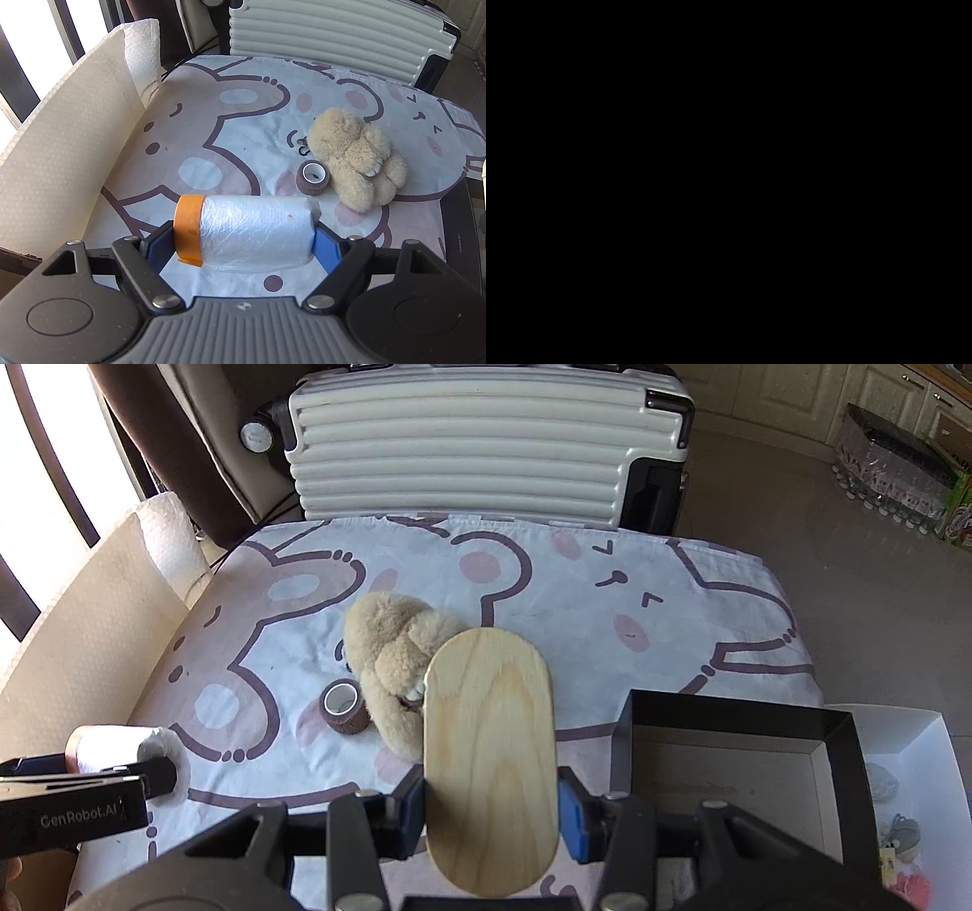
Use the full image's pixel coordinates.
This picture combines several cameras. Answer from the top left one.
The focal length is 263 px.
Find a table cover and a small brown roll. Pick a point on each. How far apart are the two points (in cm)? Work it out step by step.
Table cover: at (209, 119), depth ~ 41.5 cm
Small brown roll: at (313, 177), depth ~ 33.5 cm
Offset in the image plane ~ 17.1 cm
Depth offset = 41.5 - 33.5 = 8.0 cm
Total distance = sqrt(offset in the image plane**2 + depth offset**2) = sqrt(17.1**2 + 8.0**2) = 18.9 cm
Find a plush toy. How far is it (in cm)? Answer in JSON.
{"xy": [356, 164], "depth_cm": 29.6}
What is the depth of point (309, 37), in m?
0.450
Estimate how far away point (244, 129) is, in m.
0.399
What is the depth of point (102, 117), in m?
0.340
